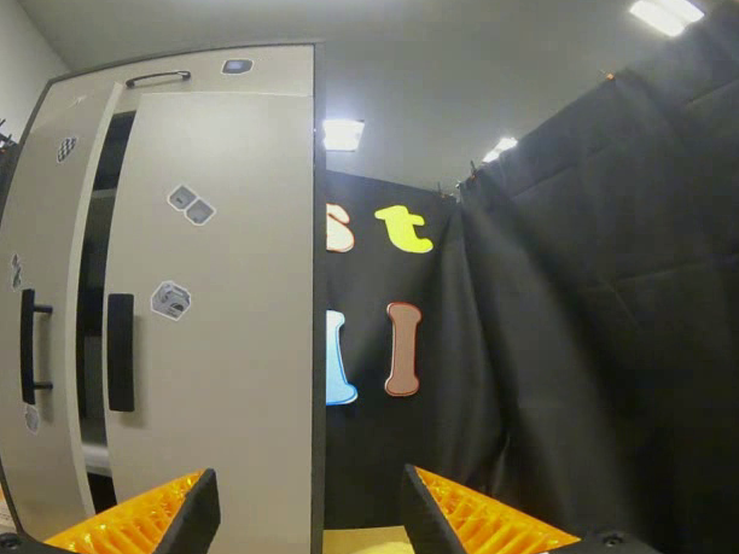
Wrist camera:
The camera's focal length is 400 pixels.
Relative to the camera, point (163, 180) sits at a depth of 44.3cm.
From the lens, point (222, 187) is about 46.2cm away.
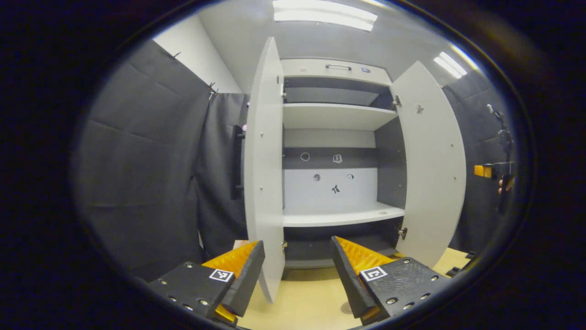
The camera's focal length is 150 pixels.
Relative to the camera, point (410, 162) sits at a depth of 41.7cm.
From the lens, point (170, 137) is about 66.9cm away.
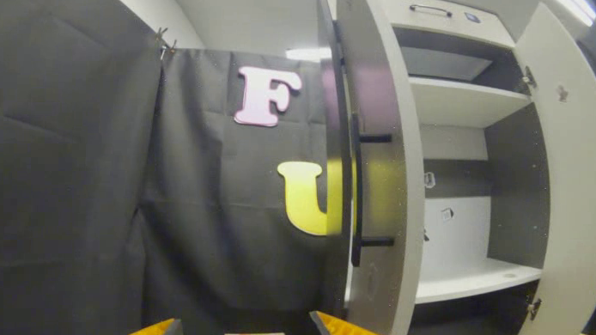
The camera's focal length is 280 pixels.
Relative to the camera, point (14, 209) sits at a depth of 36.7cm.
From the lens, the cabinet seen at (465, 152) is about 74.8cm away.
